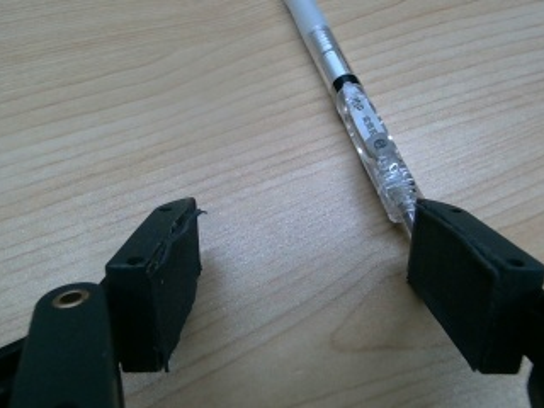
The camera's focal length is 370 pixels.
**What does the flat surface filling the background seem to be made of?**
It seems to be made of wood or a wood-look material.

**how about point (417,175), is it farther than 10 cm from the camera
Return a boolean.**
True

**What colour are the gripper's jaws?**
The gripper's jaws are black.

**Tell me the distance from the viewpoint to the pen at (359,109). Use cm. Use a full sentence.**
Judging by eye, the pen at (359,109) is 13 cm from the camera.

**Quick one: depth of point (430,17), in cm? Tell me briefly.**
Point (430,17) is at a depth of 17 cm.

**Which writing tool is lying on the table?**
A pen is lying on the table.

